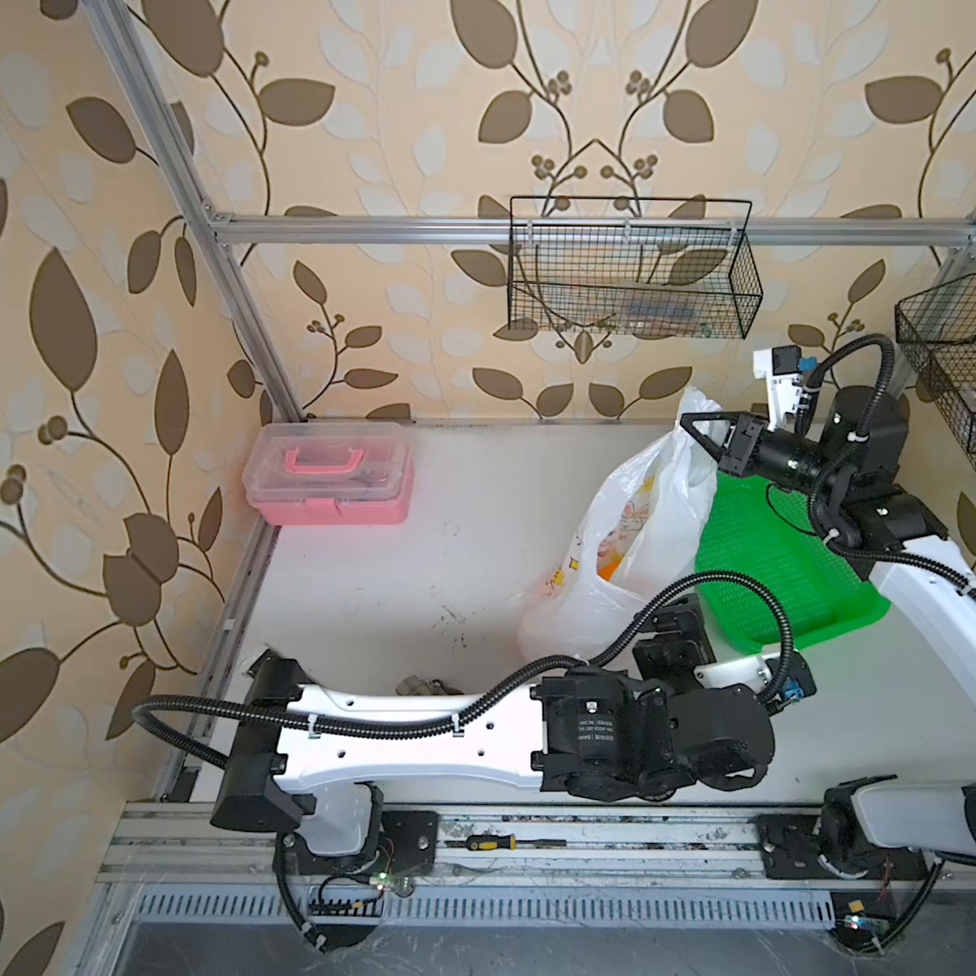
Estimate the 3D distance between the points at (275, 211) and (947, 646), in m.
1.043
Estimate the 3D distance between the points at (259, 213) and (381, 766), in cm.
89.3
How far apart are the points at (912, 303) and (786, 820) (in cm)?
73.0
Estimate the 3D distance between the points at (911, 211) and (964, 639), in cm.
75.9
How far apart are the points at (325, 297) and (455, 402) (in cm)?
31.3
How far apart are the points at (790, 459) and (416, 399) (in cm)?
81.3
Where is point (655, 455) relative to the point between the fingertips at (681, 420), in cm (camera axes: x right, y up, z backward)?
-2.7, -4.2, -1.5
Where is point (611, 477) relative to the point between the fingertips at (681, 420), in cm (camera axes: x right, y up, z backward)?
-8.1, -6.9, -2.1
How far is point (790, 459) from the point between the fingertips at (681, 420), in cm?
13.9
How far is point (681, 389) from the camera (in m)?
1.212
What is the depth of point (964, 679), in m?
0.475
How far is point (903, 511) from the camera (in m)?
0.556
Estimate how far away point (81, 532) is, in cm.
70.9
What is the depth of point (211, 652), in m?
0.975
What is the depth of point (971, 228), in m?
0.929
